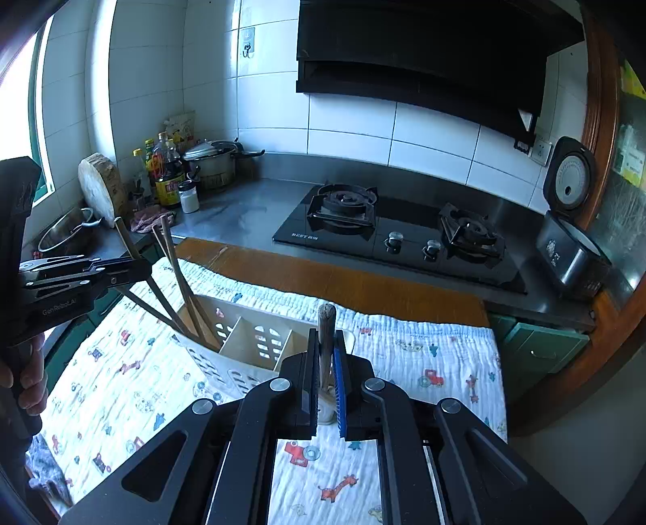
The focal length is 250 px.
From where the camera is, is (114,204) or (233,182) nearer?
(114,204)

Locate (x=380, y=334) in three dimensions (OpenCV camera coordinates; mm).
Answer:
(100, 102, 409)

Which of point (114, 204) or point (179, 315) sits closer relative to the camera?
point (179, 315)

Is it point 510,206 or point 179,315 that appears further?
point 510,206

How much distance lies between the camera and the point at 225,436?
0.06 m

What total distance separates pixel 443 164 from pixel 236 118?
884 mm

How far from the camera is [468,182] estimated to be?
2.677 feet

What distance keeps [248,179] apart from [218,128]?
304mm

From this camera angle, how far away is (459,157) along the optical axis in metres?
0.77

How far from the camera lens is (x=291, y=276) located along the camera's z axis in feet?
1.71

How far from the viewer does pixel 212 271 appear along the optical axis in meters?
0.52

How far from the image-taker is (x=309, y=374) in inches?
3.32

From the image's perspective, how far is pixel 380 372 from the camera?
1.158 feet

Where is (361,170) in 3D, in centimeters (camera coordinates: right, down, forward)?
(15.2, -40.6, 89.6)

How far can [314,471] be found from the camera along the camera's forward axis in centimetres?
23.6

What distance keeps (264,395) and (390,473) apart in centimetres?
4.5

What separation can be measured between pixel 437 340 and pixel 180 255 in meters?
0.61

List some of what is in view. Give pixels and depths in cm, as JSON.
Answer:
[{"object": "wooden-handled utensil", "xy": [326, 335], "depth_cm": 11.0}]
